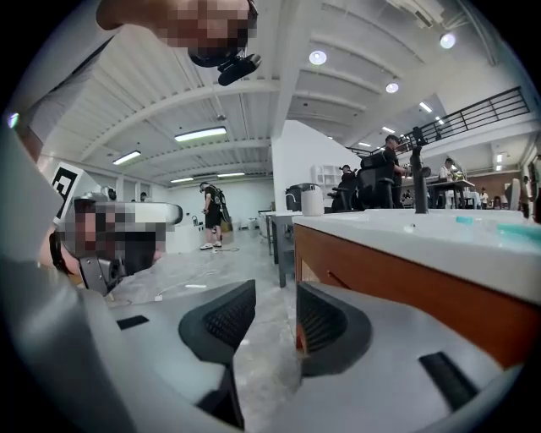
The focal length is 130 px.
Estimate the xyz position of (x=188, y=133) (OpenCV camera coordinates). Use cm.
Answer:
(-187.2, -184.9, 217.1)

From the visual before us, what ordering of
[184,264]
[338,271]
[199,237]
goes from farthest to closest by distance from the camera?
[199,237] → [184,264] → [338,271]

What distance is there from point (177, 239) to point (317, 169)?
453.9 centimetres

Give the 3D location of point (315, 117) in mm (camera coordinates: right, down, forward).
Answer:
(2484, -5898, 6193)

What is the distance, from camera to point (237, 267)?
1899 millimetres

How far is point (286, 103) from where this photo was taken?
1.80 m

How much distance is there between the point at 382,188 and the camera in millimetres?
1148

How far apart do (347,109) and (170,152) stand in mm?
8543

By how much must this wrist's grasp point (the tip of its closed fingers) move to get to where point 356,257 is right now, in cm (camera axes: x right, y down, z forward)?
(12.7, 0.5, 5.5)

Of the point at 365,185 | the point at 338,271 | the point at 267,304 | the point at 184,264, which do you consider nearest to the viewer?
the point at 338,271

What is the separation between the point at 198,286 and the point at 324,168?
4.44m

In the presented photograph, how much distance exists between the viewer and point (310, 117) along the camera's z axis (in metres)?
6.15

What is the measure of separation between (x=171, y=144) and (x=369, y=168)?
4.63 m

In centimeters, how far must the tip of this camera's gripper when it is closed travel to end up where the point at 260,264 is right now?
204.6

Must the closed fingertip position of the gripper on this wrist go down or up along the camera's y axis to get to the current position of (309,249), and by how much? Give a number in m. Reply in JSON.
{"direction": "down", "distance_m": 0.042}

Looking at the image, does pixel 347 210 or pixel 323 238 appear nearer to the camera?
pixel 323 238

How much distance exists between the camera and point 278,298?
1.13 meters

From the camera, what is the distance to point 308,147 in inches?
154.20

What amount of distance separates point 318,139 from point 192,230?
16.260 ft

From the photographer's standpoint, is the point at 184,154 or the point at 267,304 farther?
the point at 184,154

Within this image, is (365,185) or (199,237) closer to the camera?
(365,185)

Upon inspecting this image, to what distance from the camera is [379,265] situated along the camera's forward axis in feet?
0.39

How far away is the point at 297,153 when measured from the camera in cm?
385.4

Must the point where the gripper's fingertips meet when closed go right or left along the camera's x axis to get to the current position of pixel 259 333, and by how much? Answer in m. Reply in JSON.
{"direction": "left", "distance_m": 0.090}

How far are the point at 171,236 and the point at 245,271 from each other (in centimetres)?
235.3

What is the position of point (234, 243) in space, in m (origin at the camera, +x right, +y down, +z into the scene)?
(-1.098, 0.740, 3.447)

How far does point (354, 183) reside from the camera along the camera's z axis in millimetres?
1665
